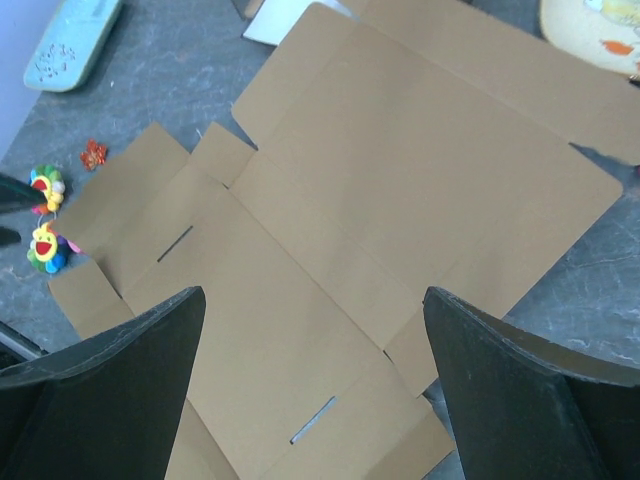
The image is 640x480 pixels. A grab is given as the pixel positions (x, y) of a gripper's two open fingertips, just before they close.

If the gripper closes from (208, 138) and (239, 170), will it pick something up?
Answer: Yes

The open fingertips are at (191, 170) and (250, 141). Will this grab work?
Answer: Yes

